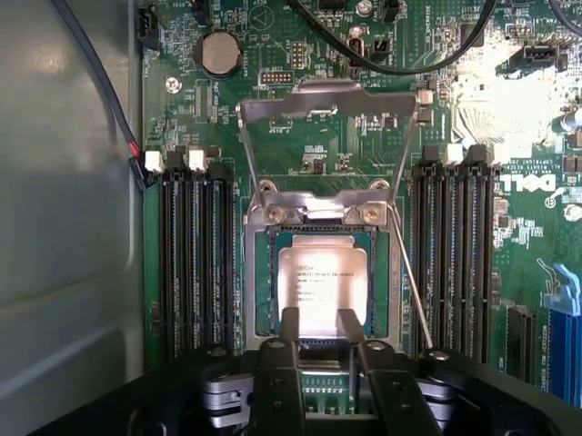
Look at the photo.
Judging by depth only, is the point at column 33, row 169 nearer to the viewer than the green motherboard seen at column 273, row 136? Yes or no?
yes

Work out how far the cpu seen at column 322, row 282 is from the camera's viewpoint. Answer in centimetres. Reply in plain English.
Close to 17.2 centimeters.

what depth is the silver-framed square socket seen at column 259, row 272 at
Answer in centimetres. Reply in plain English.
I'd estimate 18.0 centimeters.

Report the depth value at the hinged silver load plate seen at column 328, row 96. Answer in centimetres. Reply in plain English.
Maybe 11.4 centimeters.

Checking: how far is the point at column 486, row 356 from my camera right now in centimetres? Reply in plain English.
Estimated at 17.5 centimeters.

